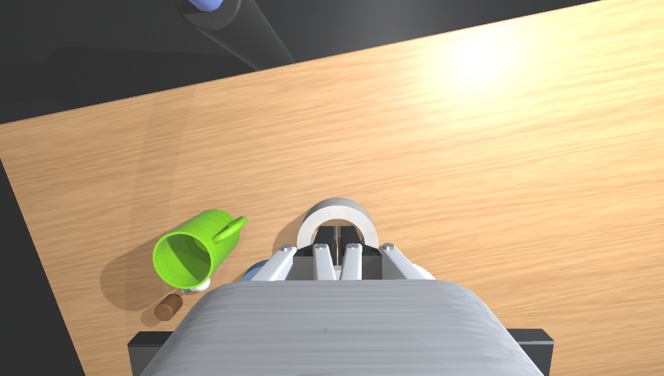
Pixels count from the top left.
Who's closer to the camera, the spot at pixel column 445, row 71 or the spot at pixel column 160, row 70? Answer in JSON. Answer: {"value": "spot at pixel column 445, row 71"}
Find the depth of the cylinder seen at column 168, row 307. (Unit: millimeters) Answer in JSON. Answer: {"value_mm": 471}
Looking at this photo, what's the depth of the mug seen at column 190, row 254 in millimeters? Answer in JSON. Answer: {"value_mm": 454}
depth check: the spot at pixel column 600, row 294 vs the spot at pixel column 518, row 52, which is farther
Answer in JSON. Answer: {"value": "spot at pixel column 600, row 294"}
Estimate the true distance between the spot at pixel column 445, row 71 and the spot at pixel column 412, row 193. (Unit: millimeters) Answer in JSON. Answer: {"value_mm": 175}
